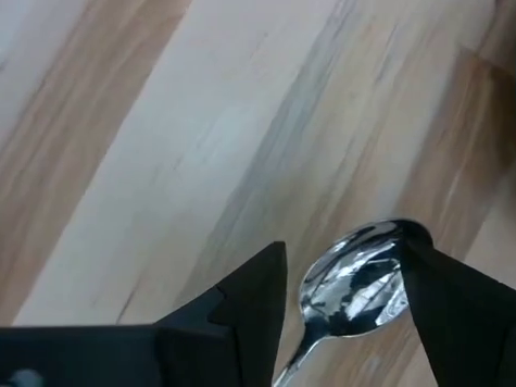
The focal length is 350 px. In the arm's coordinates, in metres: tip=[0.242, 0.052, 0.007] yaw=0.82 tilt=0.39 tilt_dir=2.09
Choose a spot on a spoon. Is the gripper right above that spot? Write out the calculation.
Spoon: at (354, 291)
Where the gripper would land: (337, 250)
Gap right in the image ≈ 0.005 m
Gap up in the image ≈ -0.014 m
Image right, in the arm's axes = (cos(yaw), sin(yaw)) = (cos(0.82), sin(0.82)) = (0.682, 0.731)
Image up, in the arm's axes = (-sin(yaw), cos(yaw)) = (-0.731, 0.682)
Move = gap right × image right + gap up × image up = 0.005 × (0.682, 0.731) + (-0.014) × (-0.731, 0.682) = (0.014, -0.006) m
New position = tip + move = (0.242, 0.052) + (0.014, -0.006) = (0.256, 0.046) m
Length of the move = √(0.014² + (-0.006)²) = 0.015 m
Lined up (within 0.02 m)? 0.015 < 0.02, so yes
